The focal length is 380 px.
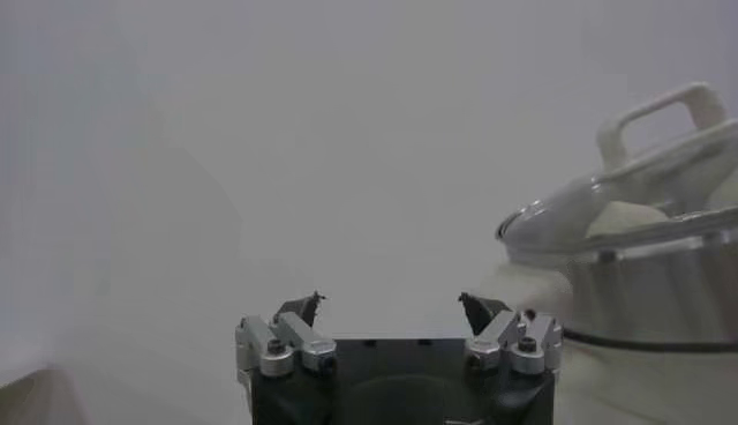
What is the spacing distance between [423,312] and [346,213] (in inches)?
7.60

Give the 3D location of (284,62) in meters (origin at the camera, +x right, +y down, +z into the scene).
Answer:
(-0.123, -0.225, 0.549)

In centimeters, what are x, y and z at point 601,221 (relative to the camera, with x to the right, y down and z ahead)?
(23.5, 0.2, 38.3)

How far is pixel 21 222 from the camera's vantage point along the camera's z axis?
50.5 centimetres

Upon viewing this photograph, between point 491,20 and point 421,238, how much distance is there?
360 mm

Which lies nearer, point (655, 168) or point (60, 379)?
point (655, 168)

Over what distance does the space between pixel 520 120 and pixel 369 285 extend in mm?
353

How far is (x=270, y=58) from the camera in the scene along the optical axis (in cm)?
54.6

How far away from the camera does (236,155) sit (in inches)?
21.37

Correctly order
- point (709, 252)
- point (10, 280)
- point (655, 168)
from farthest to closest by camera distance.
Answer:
1. point (10, 280)
2. point (655, 168)
3. point (709, 252)

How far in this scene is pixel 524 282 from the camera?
0.272 metres

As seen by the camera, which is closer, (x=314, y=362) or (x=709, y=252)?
(x=314, y=362)

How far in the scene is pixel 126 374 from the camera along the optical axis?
0.530 meters

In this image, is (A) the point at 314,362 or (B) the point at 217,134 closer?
(A) the point at 314,362

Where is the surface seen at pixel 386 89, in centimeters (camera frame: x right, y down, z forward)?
(2.7, -19.5, 57.4)

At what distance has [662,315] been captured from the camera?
0.680ft

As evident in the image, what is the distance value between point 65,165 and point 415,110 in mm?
497

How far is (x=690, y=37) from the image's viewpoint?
2.112ft

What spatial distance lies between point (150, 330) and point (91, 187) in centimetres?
21.3

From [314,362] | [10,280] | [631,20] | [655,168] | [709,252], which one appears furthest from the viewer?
[631,20]

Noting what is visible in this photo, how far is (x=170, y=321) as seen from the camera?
0.535 metres

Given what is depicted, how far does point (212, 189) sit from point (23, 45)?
0.301 meters

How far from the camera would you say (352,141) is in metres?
0.567
